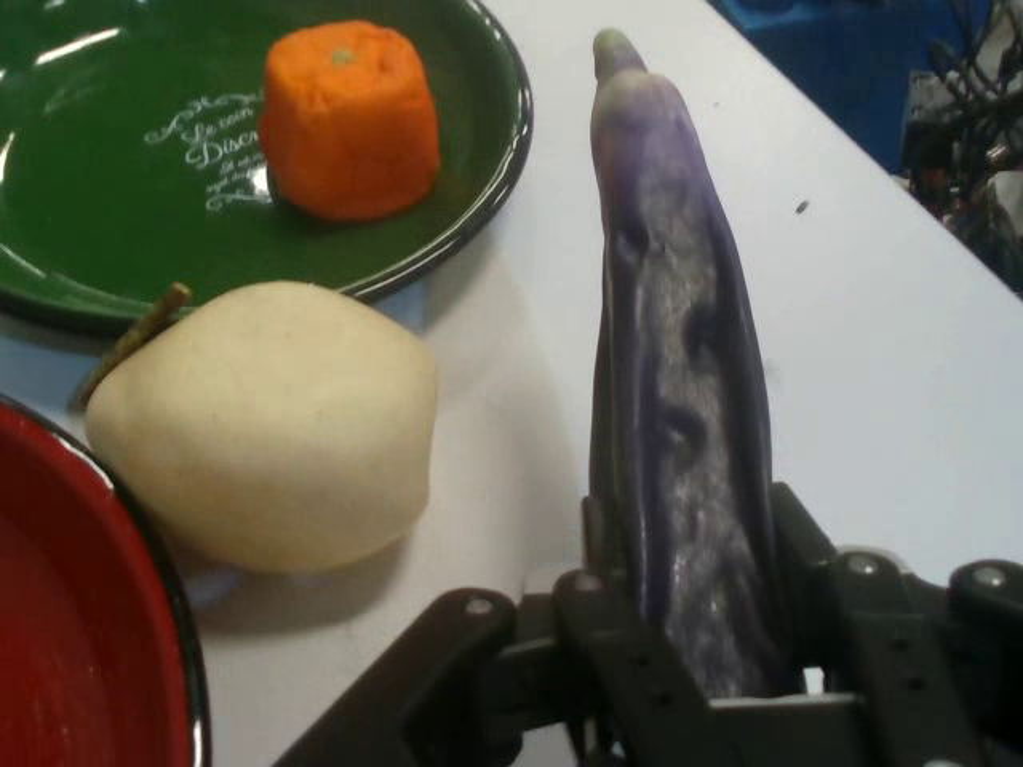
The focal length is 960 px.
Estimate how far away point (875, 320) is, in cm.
34.6
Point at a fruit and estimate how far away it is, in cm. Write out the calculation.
Location: (264, 422)
Opposite edges: (85, 427), (433, 427)
Size in pixels = 433 - 85 = 348 px
Actual size ~ 8.8 cm
Depth = focal length * actual size / size in pixels = 960 * 8.8 / 348 = 24.3 cm
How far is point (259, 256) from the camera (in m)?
0.337
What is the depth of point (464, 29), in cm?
38.4
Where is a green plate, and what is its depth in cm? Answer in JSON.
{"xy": [478, 178], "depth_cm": 34.1}
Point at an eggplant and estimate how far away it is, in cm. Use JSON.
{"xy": [680, 401], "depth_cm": 17.5}
